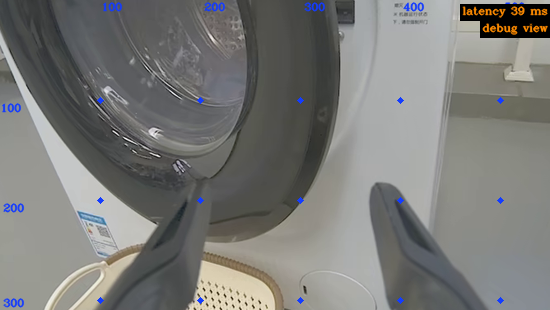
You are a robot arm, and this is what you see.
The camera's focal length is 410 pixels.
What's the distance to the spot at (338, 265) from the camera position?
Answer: 0.510 m
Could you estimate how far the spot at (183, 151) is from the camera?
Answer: 0.483 m
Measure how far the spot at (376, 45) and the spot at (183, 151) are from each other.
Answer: 0.257 m
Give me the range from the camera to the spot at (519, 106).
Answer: 1.016 m
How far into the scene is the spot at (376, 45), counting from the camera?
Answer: 0.344 m
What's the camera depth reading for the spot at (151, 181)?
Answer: 0.502 m
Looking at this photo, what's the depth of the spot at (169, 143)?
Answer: 0.495 m
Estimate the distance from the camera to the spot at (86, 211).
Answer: 0.686 m
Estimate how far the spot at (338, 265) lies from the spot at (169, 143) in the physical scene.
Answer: 0.257 m
